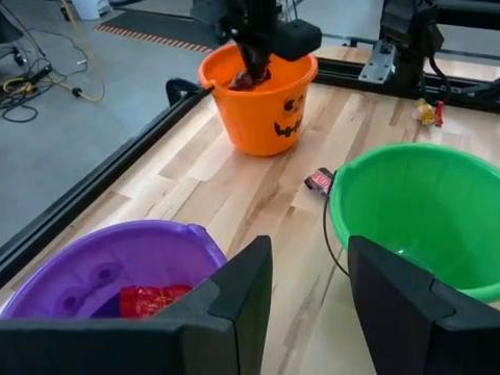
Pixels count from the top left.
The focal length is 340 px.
Query: Looking at the image, is the red packet located at [156, 300] to the left or to the right of the gripper's fingertips?
Result: Left.
Query: right or left: to end up in the horizontal centre of the frame, which way does the purple bucket located at [100, 272] move?
Result: Right.
